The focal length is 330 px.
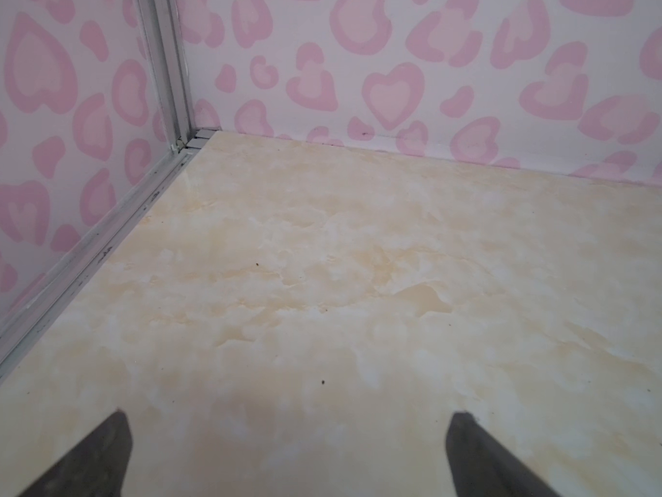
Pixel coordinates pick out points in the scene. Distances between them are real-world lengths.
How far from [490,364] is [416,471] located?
0.287ft

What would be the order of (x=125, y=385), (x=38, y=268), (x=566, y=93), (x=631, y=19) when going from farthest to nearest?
1. (x=566, y=93)
2. (x=631, y=19)
3. (x=38, y=268)
4. (x=125, y=385)

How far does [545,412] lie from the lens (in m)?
0.216

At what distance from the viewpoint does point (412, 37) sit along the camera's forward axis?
38.1cm

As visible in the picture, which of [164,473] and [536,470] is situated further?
[536,470]

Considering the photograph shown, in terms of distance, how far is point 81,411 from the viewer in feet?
0.572

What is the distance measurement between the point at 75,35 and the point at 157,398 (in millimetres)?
325

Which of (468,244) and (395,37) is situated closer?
(468,244)

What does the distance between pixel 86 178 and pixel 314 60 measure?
296mm

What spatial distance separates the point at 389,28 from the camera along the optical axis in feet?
1.238

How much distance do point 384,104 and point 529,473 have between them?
41.5cm

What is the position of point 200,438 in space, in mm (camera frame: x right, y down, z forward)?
(-74, 99, 176)

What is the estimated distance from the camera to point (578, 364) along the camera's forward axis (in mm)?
243

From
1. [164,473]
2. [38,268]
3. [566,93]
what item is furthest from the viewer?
[566,93]

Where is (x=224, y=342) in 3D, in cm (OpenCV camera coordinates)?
(-7.4, 6.1, 21.8)

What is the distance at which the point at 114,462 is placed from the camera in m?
0.080

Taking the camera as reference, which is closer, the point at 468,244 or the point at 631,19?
the point at 468,244

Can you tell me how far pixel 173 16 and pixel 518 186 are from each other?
449mm

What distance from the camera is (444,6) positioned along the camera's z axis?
36.1cm

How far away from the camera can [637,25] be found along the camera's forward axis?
0.361 metres

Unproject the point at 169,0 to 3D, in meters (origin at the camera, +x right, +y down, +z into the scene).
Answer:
(-0.195, -0.278, 0.363)

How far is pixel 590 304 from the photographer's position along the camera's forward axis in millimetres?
283
